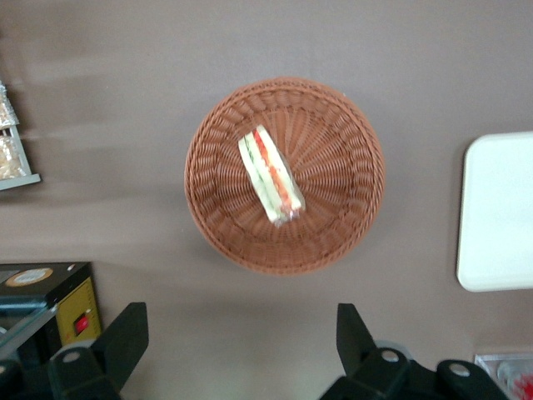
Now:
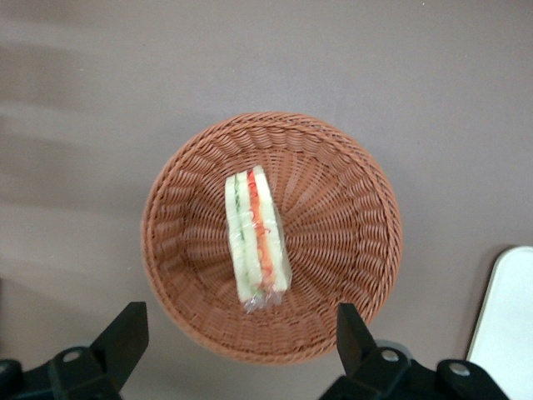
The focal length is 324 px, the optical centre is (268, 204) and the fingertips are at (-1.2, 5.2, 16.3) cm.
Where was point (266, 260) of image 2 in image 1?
[281, 189]
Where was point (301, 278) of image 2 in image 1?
[314, 204]
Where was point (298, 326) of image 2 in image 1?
[320, 241]
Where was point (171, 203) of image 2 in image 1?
[202, 171]
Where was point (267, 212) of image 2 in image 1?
[275, 157]
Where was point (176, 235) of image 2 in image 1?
[211, 195]
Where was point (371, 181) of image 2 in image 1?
[347, 114]
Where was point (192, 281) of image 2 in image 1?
[232, 227]
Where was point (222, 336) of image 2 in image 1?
[265, 261]
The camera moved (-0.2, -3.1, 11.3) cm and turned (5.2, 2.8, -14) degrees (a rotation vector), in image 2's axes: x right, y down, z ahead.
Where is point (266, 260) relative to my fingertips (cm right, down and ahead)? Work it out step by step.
Same point in image 1: (281, 189)
Lens distortion: small
Without the rotation = (281, 189) rotated by (-5.2, -2.8, 14) degrees = (265, 220)
Disparity in y = 220 − 260 = -40 px
Pixels from centre = 220 − 204 = 16 px
Depth = (focal length × move down − pixels from centre × move ahead) / disparity = (324 × (-3.1) − 16 × 11.3) / (-40) = (-1004.4 − 180.8) / (-40) = -1185.2 / (-40) = 29.6 cm
Right of the camera = (x − centre x) × depth / focal length = (266 − 268) × 29.6 / 324 = -0.2 cm
Down from the camera = (y − centre y) × depth / focal length = (260 − 204) × 29.6 / 324 = 5.1 cm
Offset = (right, down, depth) − fingertips = (-0.2, 5.1, 29.6) − (-1.2, 5.2, 16.3) = (1.0, -0.1, 13.3) cm
Between the fingers? no
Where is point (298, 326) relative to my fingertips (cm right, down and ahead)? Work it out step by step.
Same point in image 1: (320, 241)
Lens distortion: small
Without the rotation = (320, 241) rotated by (-5.2, -2.8, 14) degrees = (291, 280)
Disparity in y = 280 − 326 = -46 px
Pixels from centre = 280 − 204 = 76 px
Depth = (focal length × move down − pixels from centre × move ahead) / disparity = (324 × (-3.1) − 76 × 11.3) / (-46) = (-1004.4 − 858.8) / (-46) = -1863.2 / (-46) = 40.5 cm
Right of the camera = (x − centre x) × depth / focal length = (298 − 268) × 40.5 / 324 = 3.8 cm
Down from the camera = (y − centre y) × depth / focal length = (326 − 204) × 40.5 / 324 = 15.2 cm
Offset = (right, down, depth) − fingertips = (3.8, 15.2, 40.5) − (-1.2, 5.2, 16.3) = (5.0, 10.0, 24.2) cm
Between the fingers? no
